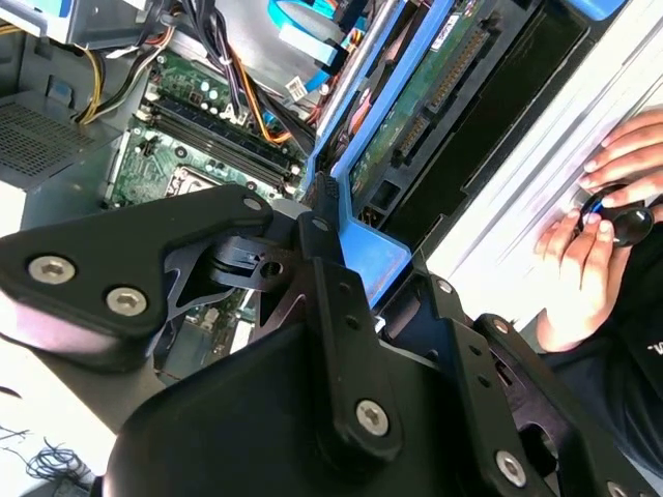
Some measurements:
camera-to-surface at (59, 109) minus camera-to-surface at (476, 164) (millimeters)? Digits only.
244
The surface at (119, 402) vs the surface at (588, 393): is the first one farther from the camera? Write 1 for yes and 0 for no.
0
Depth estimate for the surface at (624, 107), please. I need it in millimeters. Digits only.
400
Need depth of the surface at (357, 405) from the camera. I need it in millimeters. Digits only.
64
